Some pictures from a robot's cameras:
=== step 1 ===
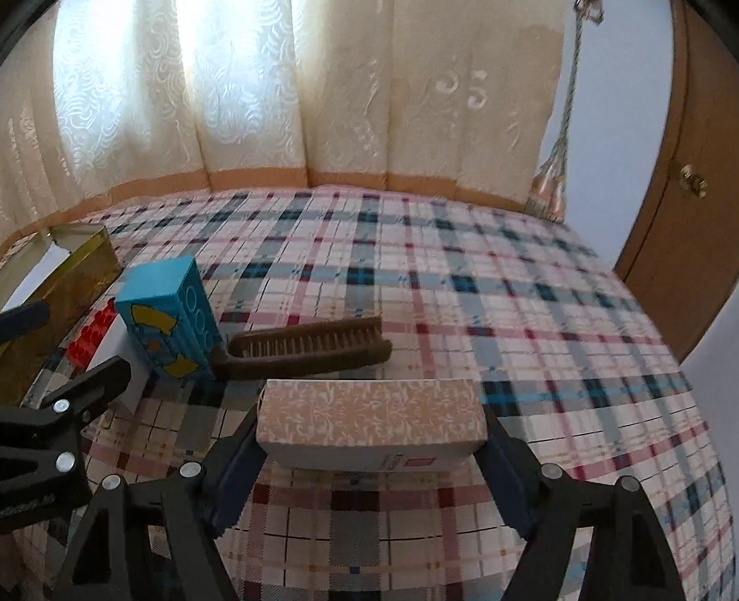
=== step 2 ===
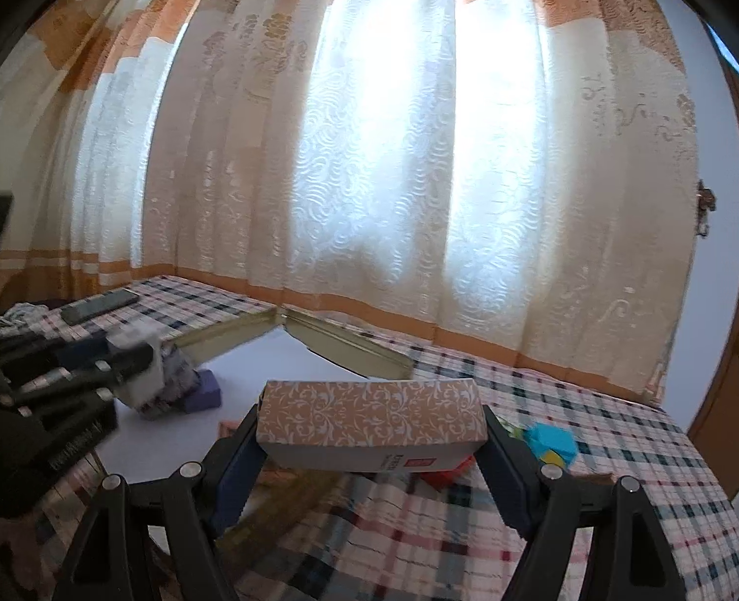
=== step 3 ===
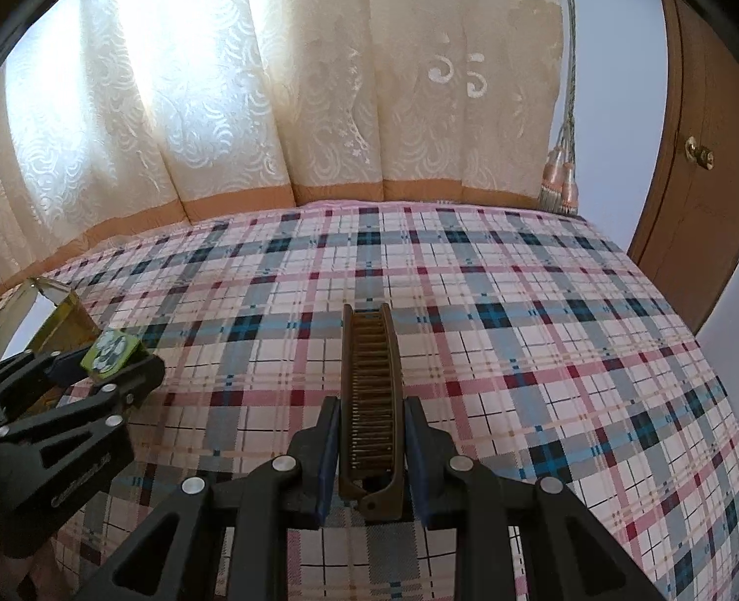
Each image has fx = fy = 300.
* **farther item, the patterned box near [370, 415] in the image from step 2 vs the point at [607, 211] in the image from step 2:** The point at [607, 211] in the image from step 2.
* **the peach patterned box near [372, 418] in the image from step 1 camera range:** 92 millimeters.
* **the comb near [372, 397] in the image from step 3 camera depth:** 116 millimeters.
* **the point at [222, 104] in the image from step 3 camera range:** 235 millimeters.
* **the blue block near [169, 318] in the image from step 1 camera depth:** 119 millimeters.
